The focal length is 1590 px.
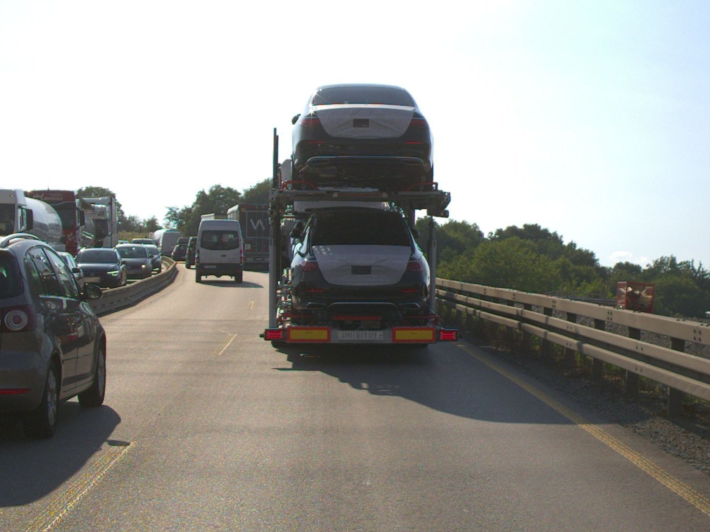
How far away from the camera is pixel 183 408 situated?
48.4 ft

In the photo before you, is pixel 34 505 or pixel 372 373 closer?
pixel 34 505

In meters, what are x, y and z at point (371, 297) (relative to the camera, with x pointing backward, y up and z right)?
(-20.03, -0.40, 0.21)

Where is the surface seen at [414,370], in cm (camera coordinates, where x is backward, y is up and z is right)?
(-1979, -129, 74)

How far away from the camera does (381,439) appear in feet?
41.4

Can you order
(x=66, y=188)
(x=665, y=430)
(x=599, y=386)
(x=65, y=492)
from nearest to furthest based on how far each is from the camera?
1. (x=65, y=492)
2. (x=665, y=430)
3. (x=599, y=386)
4. (x=66, y=188)

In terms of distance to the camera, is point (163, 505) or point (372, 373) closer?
point (163, 505)

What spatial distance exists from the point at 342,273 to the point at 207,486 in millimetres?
10229

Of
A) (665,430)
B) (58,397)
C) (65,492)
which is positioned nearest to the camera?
(65,492)

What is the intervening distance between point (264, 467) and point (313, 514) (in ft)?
6.47

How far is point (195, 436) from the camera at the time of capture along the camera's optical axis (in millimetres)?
12641

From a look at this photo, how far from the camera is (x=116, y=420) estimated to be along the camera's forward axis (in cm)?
1372

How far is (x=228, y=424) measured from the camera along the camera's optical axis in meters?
13.5

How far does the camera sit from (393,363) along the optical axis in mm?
21085

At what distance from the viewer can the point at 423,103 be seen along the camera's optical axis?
811 inches

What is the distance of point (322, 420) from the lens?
45.9ft

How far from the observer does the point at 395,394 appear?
54.1 feet

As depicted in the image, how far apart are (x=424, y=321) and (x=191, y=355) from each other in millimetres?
3473

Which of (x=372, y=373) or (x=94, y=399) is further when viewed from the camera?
(x=372, y=373)

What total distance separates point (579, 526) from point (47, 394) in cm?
464

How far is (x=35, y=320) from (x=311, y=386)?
616cm

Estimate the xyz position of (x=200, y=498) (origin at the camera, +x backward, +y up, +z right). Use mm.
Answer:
(-9559, -1390, -926)

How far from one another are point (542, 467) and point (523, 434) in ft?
6.43
